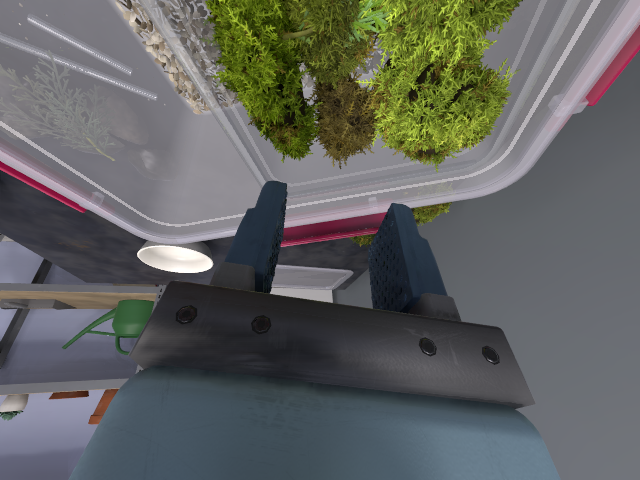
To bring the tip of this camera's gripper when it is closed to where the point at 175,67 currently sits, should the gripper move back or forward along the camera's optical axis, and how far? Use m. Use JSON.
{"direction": "forward", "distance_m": 0.088}

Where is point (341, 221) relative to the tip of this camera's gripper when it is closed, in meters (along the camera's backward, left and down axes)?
(-0.067, -0.011, -0.005)

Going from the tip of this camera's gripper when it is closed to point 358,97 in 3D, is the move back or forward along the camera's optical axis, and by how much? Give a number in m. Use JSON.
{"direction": "forward", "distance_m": 0.018}

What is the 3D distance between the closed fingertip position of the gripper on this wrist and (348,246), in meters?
0.441

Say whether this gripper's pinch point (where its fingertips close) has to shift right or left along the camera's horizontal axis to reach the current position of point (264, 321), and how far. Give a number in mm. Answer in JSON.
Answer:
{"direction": "left", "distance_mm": 20}

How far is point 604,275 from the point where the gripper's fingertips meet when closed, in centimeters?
27.9

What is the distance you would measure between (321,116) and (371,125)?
1.24 inches

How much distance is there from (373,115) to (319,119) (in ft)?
0.115

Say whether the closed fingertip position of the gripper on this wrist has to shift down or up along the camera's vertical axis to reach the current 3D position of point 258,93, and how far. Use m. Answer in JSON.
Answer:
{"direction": "up", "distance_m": 0.061}

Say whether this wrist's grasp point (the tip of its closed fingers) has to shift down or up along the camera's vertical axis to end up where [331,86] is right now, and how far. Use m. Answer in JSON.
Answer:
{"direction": "up", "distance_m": 0.081}

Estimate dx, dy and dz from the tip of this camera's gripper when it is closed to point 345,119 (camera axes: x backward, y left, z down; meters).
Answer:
(-0.014, -0.008, -0.060)

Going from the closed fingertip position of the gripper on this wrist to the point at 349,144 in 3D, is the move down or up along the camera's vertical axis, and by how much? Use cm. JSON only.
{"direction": "up", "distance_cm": 5.3}

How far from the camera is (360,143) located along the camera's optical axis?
6.28 inches

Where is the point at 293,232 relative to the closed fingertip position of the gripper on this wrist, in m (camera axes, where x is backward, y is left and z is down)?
(-0.074, 0.028, 0.004)

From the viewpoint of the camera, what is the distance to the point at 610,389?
0.221 metres

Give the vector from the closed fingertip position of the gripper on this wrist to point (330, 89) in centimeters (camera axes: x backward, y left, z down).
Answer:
(-1.9, 0.0, -8.1)

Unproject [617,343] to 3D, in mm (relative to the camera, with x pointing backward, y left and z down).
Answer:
(-219, -262, 91)

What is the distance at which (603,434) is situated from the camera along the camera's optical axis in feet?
0.732

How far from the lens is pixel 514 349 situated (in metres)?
0.304

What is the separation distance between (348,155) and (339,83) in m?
0.044
